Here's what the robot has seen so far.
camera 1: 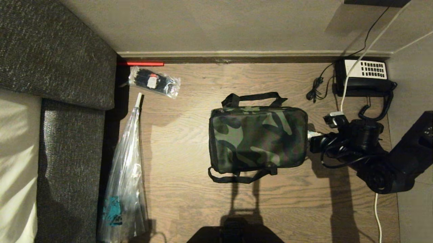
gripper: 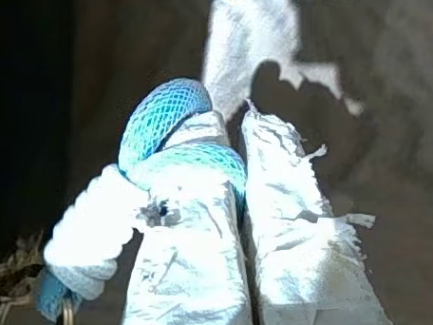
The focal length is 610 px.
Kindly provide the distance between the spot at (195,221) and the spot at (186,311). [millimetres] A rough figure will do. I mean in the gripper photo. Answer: A straight line from the spot at (195,221) to the spot at (186,311) would be 17 millimetres long.
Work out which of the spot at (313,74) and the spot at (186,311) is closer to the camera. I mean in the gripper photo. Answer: Depth-wise, of the spot at (313,74) and the spot at (186,311), the nearer is the spot at (186,311).
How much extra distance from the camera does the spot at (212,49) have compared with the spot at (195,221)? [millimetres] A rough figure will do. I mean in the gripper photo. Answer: The additional distance from the camera to the spot at (212,49), beyond the spot at (195,221), is 131 millimetres.
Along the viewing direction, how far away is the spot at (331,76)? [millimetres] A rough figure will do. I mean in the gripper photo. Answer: From where the picture was taken, the spot at (331,76) is about 223 millimetres away.
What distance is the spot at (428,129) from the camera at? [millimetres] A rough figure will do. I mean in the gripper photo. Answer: Seen from the camera, the spot at (428,129) lies at a depth of 227 millimetres.
